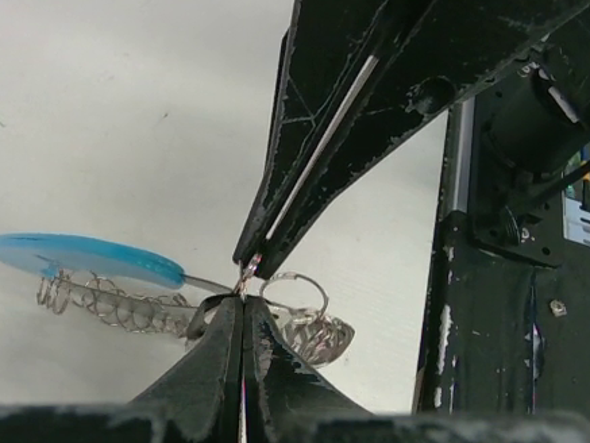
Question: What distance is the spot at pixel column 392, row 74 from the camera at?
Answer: about 0.110 m

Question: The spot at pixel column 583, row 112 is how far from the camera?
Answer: about 0.328 m

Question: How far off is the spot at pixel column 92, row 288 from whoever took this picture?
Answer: about 0.280 m

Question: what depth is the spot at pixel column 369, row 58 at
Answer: about 0.109 m

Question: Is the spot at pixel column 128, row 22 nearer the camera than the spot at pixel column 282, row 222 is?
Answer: no

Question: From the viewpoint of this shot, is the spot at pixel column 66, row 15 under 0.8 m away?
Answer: yes

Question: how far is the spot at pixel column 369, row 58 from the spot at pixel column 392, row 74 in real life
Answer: about 0.006 m

